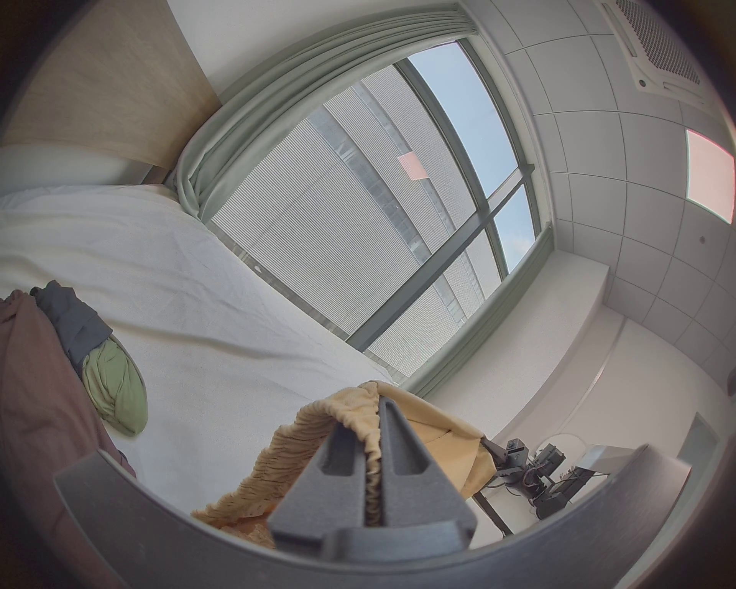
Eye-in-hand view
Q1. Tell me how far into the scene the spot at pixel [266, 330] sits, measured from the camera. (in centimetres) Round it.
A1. It's 66cm away.

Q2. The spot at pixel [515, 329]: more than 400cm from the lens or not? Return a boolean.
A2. False

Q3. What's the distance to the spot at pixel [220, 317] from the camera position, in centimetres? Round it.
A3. Roughly 49cm from the viewpoint.

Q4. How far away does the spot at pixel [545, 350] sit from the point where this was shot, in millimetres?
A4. It's 1492mm away.

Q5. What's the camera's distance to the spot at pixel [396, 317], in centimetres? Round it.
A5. Depth: 150cm.

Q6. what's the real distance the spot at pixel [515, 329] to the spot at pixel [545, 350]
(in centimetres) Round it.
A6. Around 40cm.

